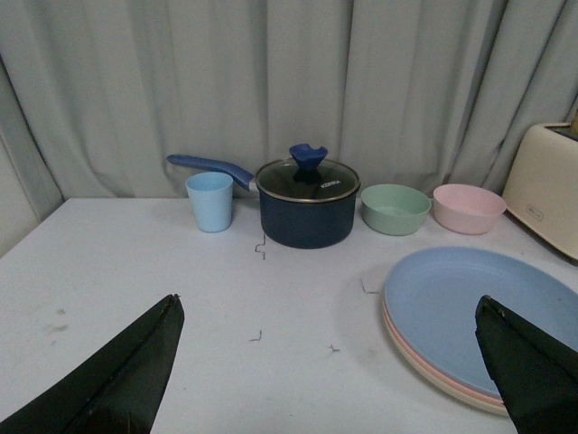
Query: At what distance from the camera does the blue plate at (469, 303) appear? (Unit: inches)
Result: 18
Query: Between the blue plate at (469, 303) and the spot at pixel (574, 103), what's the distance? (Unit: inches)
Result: 16
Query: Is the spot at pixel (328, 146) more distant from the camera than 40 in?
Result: no
